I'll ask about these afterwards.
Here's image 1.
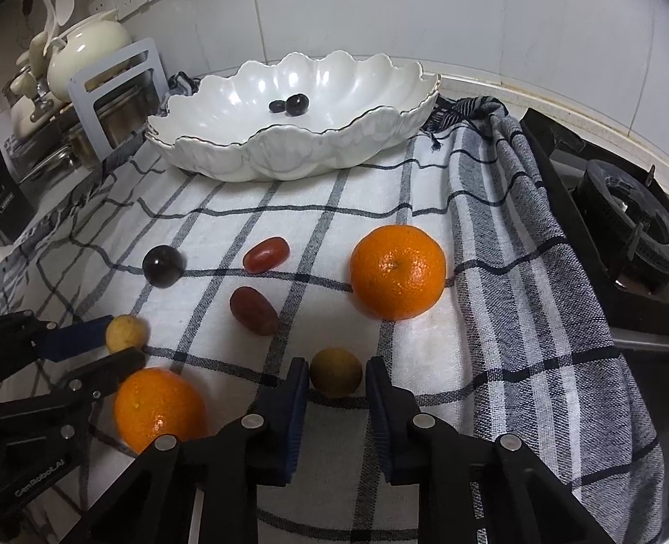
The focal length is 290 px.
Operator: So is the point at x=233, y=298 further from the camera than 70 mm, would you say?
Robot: yes
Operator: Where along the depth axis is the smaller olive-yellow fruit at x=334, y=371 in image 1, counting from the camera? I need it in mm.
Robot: around 116 mm
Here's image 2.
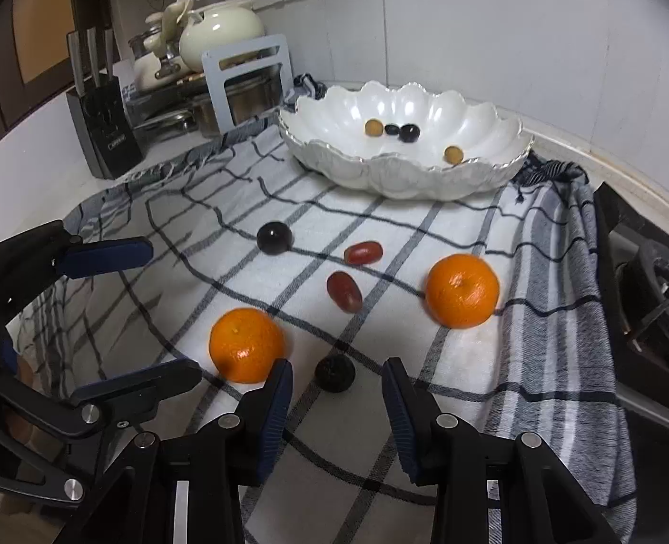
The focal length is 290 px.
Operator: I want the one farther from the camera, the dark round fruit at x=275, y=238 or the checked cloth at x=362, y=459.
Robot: the dark round fruit
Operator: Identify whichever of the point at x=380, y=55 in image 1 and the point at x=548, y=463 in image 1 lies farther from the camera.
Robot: the point at x=380, y=55 in image 1
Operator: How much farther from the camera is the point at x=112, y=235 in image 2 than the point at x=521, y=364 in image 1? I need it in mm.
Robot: 176 mm
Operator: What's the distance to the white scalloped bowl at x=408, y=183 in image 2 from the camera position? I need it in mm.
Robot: around 219 mm
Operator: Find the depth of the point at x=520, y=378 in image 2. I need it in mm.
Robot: around 129 mm
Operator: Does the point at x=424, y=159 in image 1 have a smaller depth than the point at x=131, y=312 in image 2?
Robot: no
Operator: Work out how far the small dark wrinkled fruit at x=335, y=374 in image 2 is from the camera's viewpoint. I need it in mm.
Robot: around 152 mm
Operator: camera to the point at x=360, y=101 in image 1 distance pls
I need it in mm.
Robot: around 311 mm
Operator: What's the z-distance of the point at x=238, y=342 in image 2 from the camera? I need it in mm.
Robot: around 146 mm
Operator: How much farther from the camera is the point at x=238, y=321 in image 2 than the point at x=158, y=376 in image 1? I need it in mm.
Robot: 48 mm
